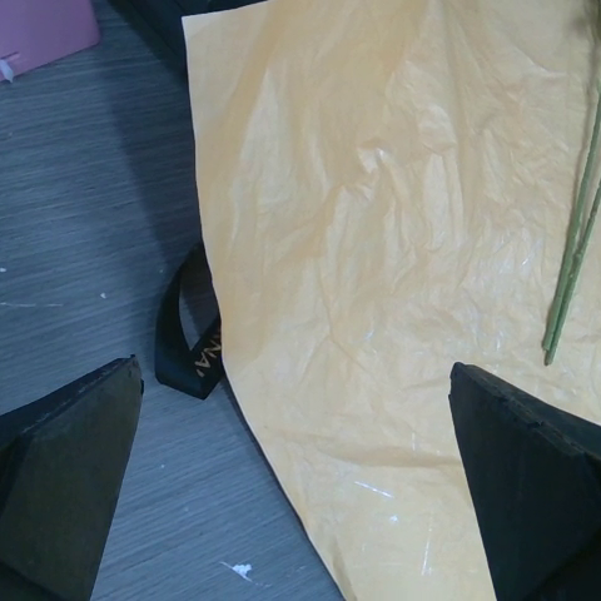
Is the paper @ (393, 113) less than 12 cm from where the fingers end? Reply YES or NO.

NO

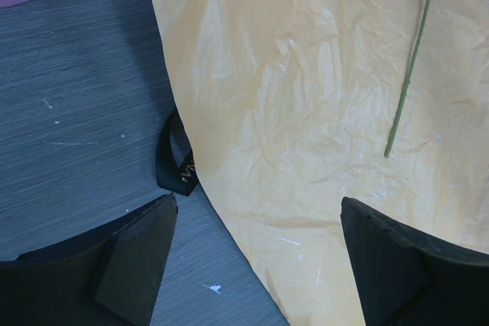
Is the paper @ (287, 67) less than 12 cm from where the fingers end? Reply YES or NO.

NO

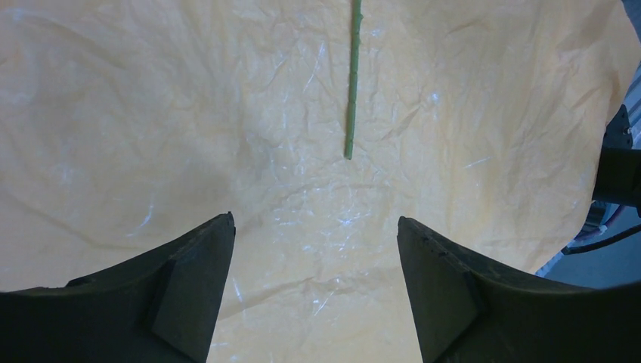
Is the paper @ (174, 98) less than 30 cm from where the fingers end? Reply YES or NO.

YES

